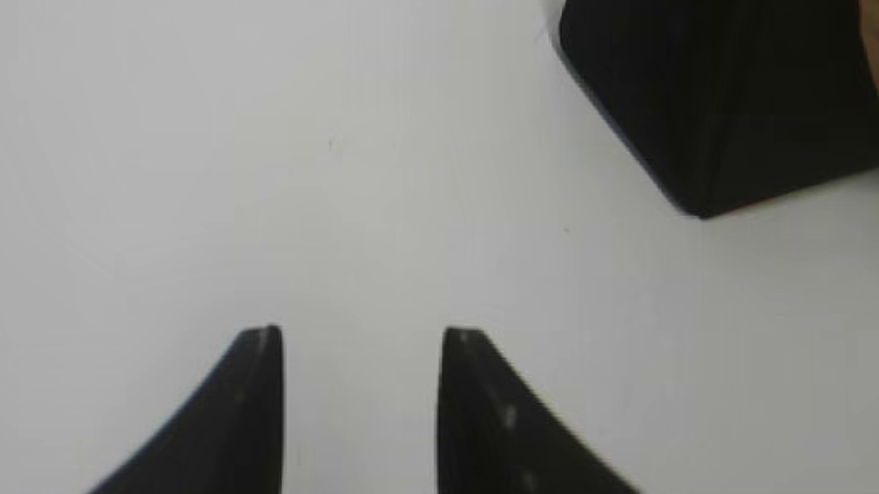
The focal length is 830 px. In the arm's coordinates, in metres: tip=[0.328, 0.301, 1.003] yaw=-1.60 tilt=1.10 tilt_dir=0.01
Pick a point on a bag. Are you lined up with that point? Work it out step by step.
Bag: at (722, 19)
Going straight down, the gripper lands: below the picture
Error right in the picture ≈ 0.156 m
Error up in the picture ≈ 0.249 m
Picture right, in the arm's axes = (cos(yaw), sin(yaw)) = (cos(-1.60), sin(-1.60)) = (-0.029, -1.000)
Picture up, in the arm's axes = (-sin(yaw), cos(yaw)) = (1.000, -0.029)
Move = error right × picture right + error up × picture up = 0.156 × (-0.029, -1.000) + 0.249 × (1.000, -0.029) = (0.244, -0.163) m
Target = tip + move = (0.328, 0.301) + (0.244, -0.163) = (0.572, 0.138) m
Length of the move = √(0.244² + (-0.163)²) = 0.293 m
Lined up (within 0.02 m)? 0.293 ≥ 0.02, so no
